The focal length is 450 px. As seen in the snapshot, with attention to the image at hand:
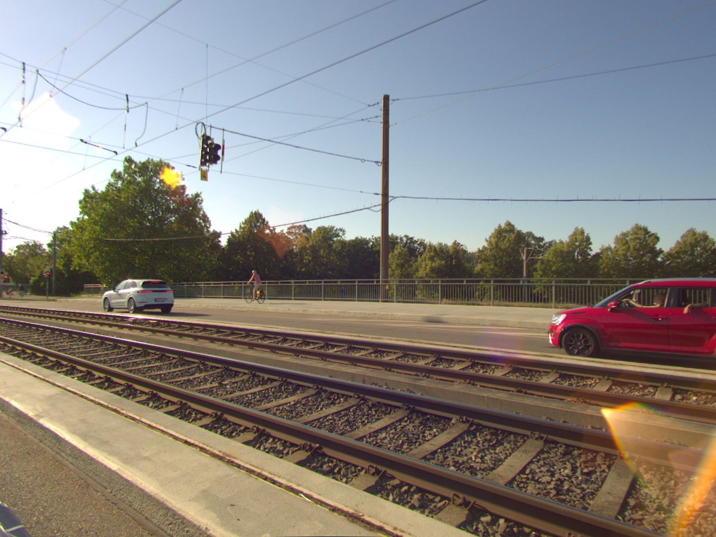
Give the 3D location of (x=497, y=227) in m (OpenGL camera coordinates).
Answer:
(19.98, 5.78, -65.42)

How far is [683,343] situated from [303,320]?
12453mm

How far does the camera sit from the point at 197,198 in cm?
4912

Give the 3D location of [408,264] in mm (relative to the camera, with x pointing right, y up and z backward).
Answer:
(5410, 461, -48889)

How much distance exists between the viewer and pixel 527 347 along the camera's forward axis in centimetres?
1028

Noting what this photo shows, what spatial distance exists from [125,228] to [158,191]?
5156 millimetres

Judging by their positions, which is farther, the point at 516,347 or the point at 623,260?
the point at 623,260

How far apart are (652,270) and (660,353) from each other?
6710cm

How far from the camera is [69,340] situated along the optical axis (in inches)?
401

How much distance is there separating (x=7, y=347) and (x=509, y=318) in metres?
14.2

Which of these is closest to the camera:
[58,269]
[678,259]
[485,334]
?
[485,334]

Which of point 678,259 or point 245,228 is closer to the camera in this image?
point 245,228

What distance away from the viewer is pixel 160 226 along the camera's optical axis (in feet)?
143

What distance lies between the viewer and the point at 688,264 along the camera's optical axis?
218ft

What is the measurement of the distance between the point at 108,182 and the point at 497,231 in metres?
50.5

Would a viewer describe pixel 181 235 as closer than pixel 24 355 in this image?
No

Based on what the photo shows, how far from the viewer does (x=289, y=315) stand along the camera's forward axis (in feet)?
68.5

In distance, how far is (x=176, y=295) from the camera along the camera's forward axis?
68.1 feet

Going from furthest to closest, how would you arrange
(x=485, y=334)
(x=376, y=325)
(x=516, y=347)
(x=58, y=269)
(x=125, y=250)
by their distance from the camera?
(x=58, y=269) > (x=125, y=250) > (x=376, y=325) > (x=485, y=334) > (x=516, y=347)

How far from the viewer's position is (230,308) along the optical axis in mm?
24885

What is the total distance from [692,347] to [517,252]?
6080 centimetres

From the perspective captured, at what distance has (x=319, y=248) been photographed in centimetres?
6390

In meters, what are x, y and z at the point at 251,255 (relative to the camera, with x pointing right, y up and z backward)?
(-15.16, 1.74, -62.50)
